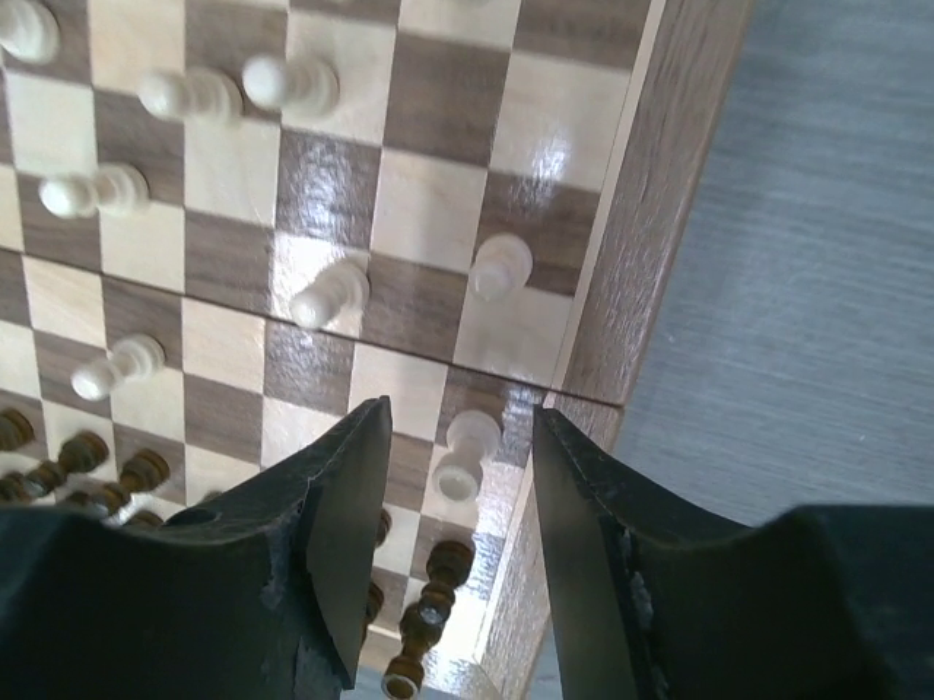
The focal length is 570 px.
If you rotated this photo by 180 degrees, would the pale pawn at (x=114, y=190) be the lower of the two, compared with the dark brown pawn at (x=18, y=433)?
yes
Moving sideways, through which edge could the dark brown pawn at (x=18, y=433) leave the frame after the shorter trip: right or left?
left
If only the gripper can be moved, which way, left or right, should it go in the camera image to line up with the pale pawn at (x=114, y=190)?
left
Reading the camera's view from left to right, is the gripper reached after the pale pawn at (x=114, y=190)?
yes
